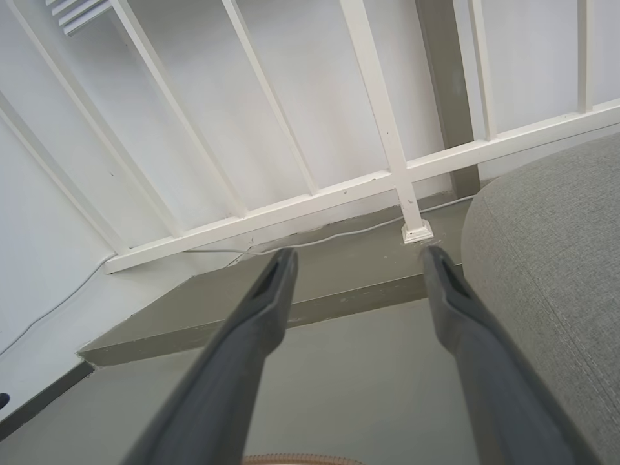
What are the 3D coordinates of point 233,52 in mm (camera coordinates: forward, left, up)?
(827, 194, 461)

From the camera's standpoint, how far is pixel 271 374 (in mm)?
688

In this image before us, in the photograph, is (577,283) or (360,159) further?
(360,159)

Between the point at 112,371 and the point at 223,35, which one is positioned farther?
the point at 112,371

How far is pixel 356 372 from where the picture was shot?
60.1 cm

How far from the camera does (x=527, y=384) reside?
5.7cm

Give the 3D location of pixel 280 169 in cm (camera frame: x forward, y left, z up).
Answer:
(98.1, 8.6, 19.2)

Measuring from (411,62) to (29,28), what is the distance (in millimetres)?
811

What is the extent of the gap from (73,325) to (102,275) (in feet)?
0.522

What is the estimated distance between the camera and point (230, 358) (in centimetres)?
7.1

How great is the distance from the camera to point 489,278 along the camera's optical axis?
30.4 centimetres

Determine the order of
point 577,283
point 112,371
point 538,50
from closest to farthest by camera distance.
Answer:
point 577,283
point 538,50
point 112,371

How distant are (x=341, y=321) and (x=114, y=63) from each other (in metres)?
0.864

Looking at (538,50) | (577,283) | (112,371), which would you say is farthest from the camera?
(112,371)

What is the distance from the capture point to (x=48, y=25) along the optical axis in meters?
0.720

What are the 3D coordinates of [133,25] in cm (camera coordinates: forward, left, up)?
(59.9, 32.1, 37.8)

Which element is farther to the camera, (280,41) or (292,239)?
(292,239)

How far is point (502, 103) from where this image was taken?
0.729 m

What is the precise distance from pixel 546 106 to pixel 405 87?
0.355 meters

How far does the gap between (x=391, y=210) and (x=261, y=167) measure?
0.413m

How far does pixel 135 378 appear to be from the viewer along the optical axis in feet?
2.879

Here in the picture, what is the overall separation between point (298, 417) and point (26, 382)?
0.819 meters

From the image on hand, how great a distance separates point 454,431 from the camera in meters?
0.443
